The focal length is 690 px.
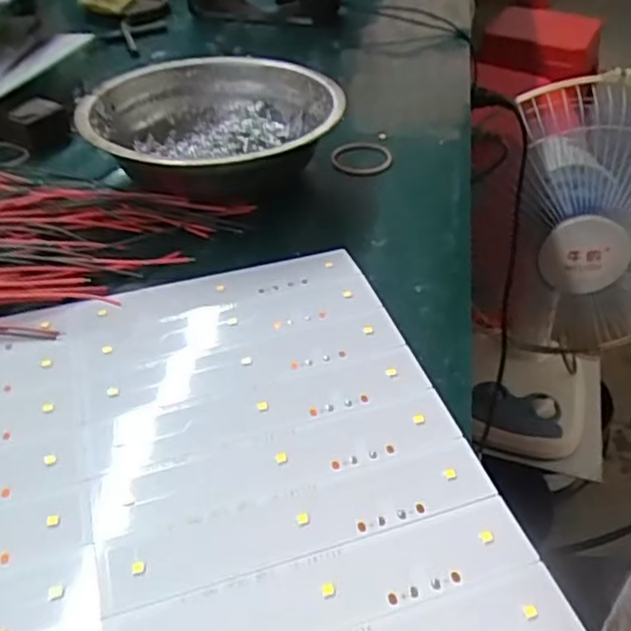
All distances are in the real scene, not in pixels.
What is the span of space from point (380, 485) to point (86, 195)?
195mm

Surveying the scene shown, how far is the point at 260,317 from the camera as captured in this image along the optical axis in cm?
27.5

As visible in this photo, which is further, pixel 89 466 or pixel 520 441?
pixel 520 441

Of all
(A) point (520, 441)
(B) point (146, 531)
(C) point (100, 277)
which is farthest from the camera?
(A) point (520, 441)

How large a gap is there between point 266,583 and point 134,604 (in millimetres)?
36

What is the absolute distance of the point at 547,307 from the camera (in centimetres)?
81.0

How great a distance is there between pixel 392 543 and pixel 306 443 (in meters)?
0.044

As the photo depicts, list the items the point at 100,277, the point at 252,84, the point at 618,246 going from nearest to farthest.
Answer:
the point at 100,277
the point at 252,84
the point at 618,246

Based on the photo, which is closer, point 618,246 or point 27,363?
point 27,363

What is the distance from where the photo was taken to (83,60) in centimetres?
50.0

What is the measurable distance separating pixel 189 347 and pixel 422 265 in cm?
10.9

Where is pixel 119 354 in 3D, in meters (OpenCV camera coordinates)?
(-0.074, 0.015, 0.259)

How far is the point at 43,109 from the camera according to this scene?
0.395 metres

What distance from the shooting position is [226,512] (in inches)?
8.11

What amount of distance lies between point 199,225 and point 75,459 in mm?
135

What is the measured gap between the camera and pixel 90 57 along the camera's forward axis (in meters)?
0.507

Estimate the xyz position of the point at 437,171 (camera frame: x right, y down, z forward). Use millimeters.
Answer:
(65, -76, 362)

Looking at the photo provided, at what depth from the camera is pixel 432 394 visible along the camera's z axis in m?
0.239

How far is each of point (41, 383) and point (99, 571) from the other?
0.082 metres

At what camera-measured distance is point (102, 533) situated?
7.98 inches

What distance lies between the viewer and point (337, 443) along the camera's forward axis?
225 millimetres

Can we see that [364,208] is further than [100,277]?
Yes

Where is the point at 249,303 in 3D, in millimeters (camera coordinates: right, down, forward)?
(-27, -5, 282)
